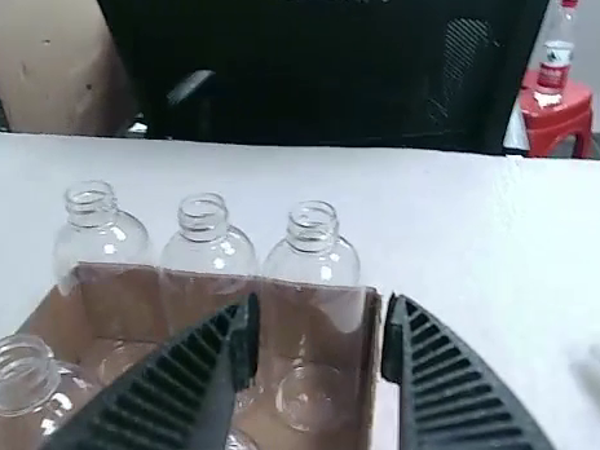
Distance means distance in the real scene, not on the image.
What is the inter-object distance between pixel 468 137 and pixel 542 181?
0.14 meters

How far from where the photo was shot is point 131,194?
50.7cm

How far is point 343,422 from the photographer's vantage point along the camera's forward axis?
292 mm

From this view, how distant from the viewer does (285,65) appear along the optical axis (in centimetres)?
61.3

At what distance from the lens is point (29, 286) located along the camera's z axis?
1.323ft

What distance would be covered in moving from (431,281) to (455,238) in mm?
56

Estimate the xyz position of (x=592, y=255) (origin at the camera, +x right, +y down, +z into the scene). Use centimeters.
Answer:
(20.7, 2.1, 42.1)

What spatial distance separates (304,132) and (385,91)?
0.10 metres

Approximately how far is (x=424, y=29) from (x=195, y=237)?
415mm

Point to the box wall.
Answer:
[364,428]

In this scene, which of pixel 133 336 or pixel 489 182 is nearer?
pixel 133 336

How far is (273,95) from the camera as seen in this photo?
63.9 cm

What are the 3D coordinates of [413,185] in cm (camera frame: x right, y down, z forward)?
(9.8, -3.4, 50.8)

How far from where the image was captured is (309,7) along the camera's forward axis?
568 millimetres

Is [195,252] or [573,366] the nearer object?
[195,252]

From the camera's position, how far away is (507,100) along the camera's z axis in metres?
0.60

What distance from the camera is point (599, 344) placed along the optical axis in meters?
0.35

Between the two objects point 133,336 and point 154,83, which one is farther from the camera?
point 154,83
